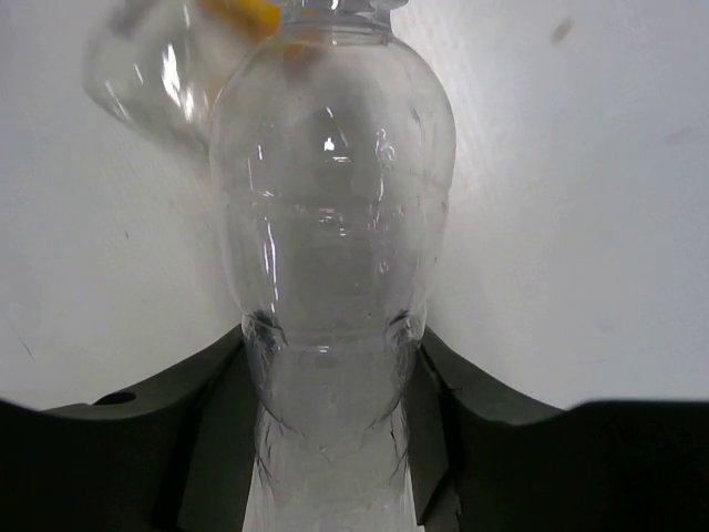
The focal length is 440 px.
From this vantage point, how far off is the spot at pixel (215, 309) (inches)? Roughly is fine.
9
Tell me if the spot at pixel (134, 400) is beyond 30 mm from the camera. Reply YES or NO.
YES
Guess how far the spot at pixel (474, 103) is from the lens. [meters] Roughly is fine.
0.19
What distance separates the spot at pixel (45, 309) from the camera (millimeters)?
237
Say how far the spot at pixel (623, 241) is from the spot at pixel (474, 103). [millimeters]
98
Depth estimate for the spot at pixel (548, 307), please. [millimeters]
219
